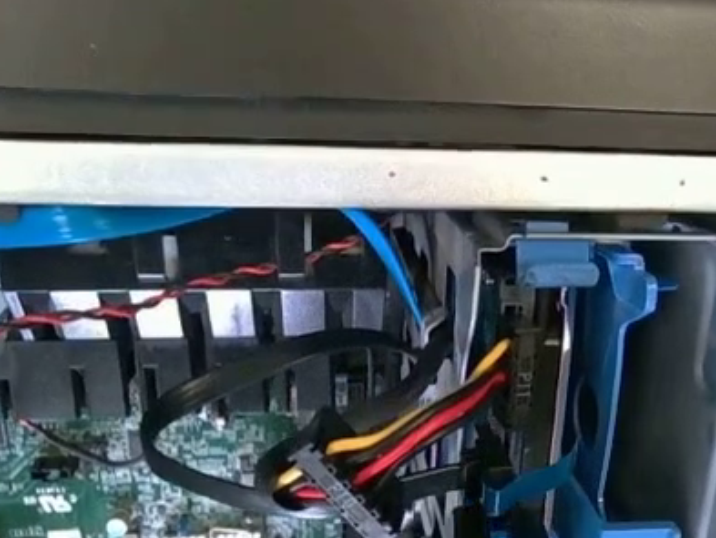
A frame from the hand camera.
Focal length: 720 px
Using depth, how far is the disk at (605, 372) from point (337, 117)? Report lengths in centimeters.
Approximately 10.8 centimeters.
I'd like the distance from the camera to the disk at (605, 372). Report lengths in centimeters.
Maybe 18.8 centimeters.
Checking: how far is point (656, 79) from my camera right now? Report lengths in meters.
Roughly 0.126 meters from the viewpoint.
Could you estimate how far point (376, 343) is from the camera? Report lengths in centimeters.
That's 19.3 centimeters.
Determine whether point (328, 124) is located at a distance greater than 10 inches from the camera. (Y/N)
N.
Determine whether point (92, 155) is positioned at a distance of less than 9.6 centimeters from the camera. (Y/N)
N.
